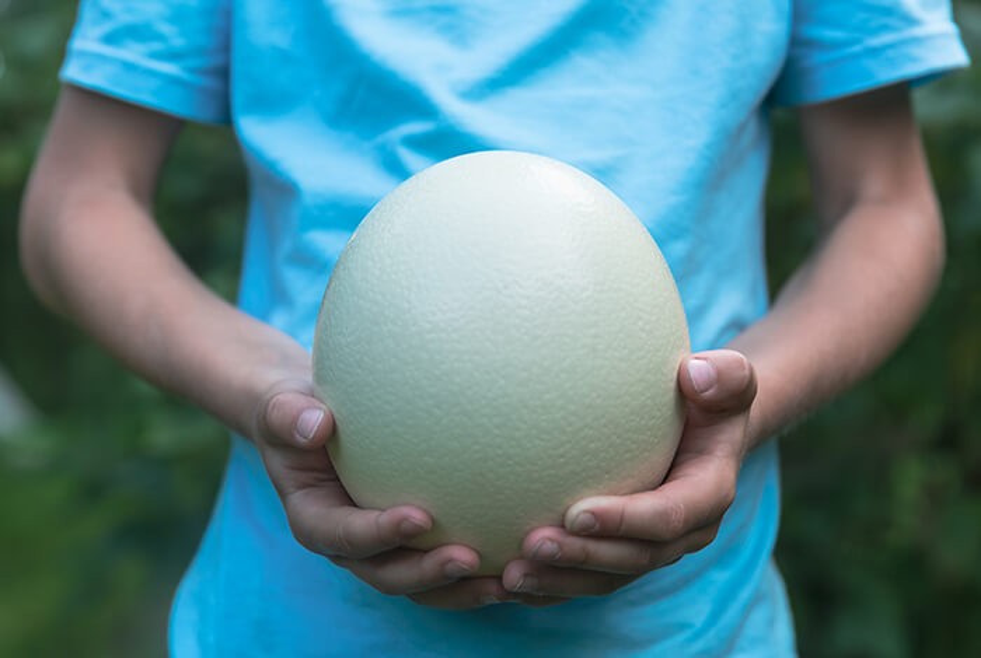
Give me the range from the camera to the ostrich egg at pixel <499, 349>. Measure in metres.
0.652 metres

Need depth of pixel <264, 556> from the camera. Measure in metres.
0.749 metres

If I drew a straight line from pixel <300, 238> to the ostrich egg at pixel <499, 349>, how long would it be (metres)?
0.129 metres

